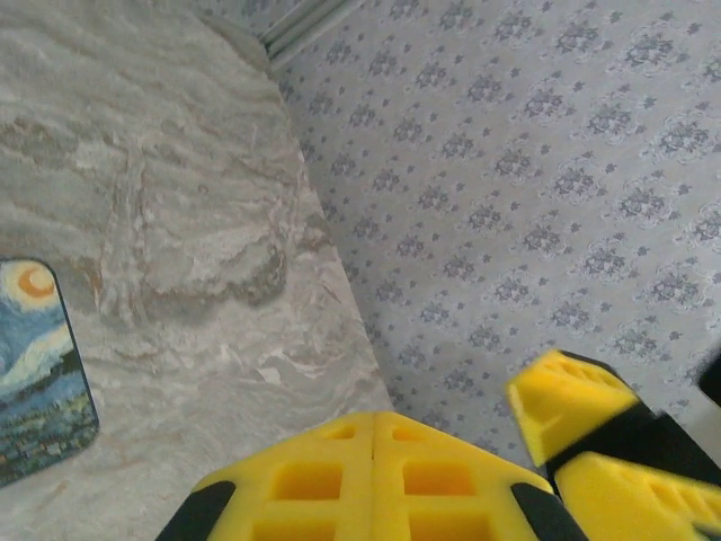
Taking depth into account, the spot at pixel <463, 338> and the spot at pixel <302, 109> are 18.3 inches apart.
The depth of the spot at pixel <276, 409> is 20.2 inches.
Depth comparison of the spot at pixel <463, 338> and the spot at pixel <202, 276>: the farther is the spot at pixel <463, 338>.
